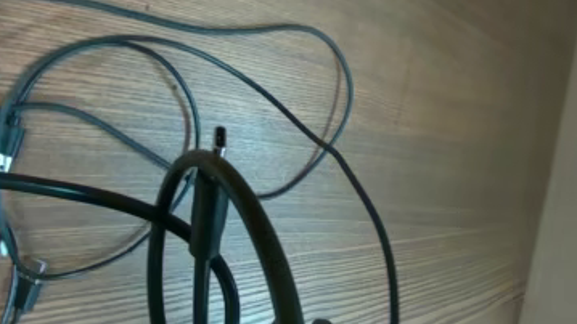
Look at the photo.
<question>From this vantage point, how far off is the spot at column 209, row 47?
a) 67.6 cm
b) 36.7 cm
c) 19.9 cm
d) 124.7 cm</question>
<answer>b) 36.7 cm</answer>
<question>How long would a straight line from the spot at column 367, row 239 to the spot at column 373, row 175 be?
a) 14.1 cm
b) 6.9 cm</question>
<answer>b) 6.9 cm</answer>
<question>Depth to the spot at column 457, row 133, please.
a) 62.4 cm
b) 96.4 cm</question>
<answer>a) 62.4 cm</answer>
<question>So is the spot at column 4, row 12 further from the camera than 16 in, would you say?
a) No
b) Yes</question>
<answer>a) No</answer>
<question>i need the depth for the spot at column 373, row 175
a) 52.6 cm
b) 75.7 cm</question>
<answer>a) 52.6 cm</answer>
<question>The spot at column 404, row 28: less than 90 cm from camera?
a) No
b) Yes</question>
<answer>b) Yes</answer>
